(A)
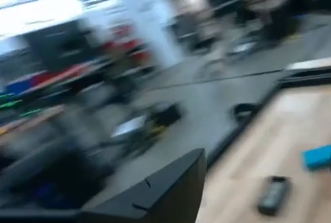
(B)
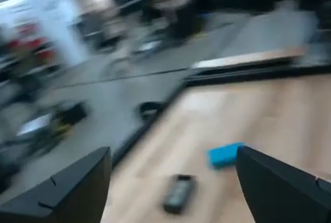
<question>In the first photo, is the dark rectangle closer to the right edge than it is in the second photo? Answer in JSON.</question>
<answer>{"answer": "yes"}</answer>
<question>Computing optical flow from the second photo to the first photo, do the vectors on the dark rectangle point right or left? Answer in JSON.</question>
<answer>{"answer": "right"}</answer>
